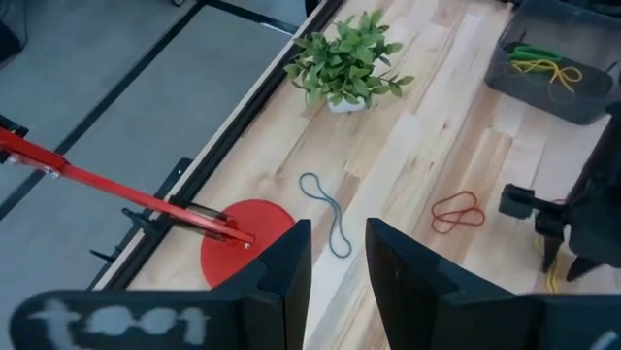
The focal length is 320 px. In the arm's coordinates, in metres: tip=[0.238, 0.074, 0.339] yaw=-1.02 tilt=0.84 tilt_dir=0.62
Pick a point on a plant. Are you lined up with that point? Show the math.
Plant: at (333, 66)
Where the gripper would land, going straight down: (340, 316)
Error right in the picture ≈ 0.002 m
Error up in the picture ≈ 0.316 m
Picture right, in the arm's axes = (cos(yaw), sin(yaw)) = (cos(-1.02), sin(-1.02)) = (0.523, -0.852)
Picture up, in the arm's axes = (-sin(yaw), cos(yaw)) = (0.852, 0.523)
Move = error right · picture right + error up · picture up = 0.002 · (0.523, -0.852) + 0.316 · (0.852, 0.523) = (0.270, 0.164) m
Goal = tip + move = (0.238, 0.074) + (0.270, 0.164) = (0.508, 0.238) m
Length of the move = √(0.270² + 0.164²) = 0.316 m
Lined up (within 0.02 m)? 0.316 ≥ 0.02, so no
